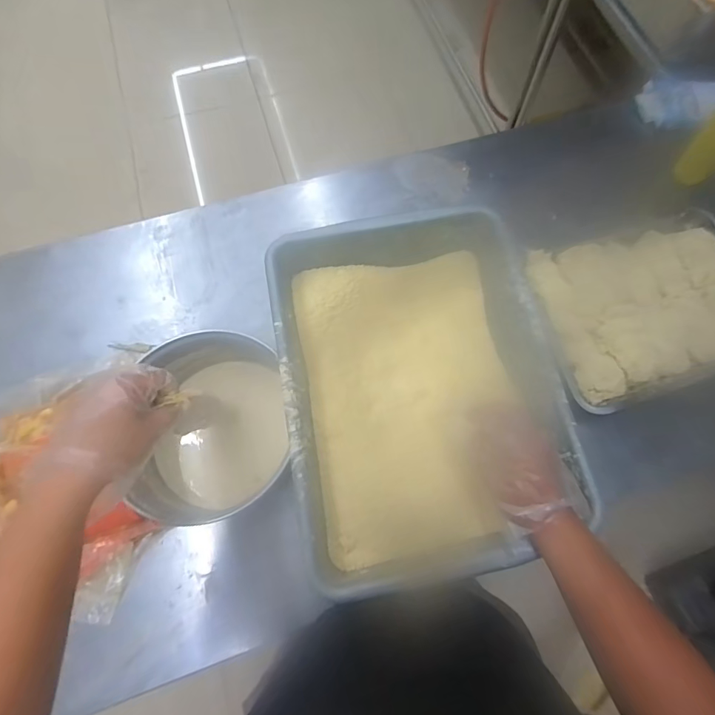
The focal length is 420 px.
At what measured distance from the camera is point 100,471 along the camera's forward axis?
1.266ft

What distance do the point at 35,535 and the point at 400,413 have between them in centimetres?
40.4

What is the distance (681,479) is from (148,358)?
58.62 inches

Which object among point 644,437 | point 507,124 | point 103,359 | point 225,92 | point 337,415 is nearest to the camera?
point 337,415

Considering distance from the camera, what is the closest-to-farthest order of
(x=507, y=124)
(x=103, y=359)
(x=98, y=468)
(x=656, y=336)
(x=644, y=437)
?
(x=98, y=468)
(x=656, y=336)
(x=103, y=359)
(x=644, y=437)
(x=507, y=124)

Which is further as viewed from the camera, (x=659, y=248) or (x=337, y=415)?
(x=659, y=248)

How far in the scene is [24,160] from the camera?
7.126 feet

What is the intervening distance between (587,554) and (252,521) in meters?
0.426

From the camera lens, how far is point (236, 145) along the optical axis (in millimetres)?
2141

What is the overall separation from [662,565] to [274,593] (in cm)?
135.5

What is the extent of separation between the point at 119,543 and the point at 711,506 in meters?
1.518

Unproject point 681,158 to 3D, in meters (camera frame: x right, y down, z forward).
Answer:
(0.626, -0.383, 0.743)

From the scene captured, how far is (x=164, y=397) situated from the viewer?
46.9 centimetres

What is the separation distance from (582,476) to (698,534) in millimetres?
1165

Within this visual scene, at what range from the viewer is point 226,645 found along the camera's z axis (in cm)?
58.4

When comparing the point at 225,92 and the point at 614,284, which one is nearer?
the point at 614,284

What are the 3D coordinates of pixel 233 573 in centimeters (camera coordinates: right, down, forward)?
(-16.6, 29.5, 61.0)

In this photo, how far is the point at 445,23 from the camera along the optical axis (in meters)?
1.970

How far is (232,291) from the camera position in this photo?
2.393ft

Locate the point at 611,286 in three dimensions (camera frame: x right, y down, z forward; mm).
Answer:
(411, -115, 642)

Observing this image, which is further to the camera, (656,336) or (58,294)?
(58,294)

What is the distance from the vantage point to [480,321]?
0.653 meters

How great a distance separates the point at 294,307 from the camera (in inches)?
24.16
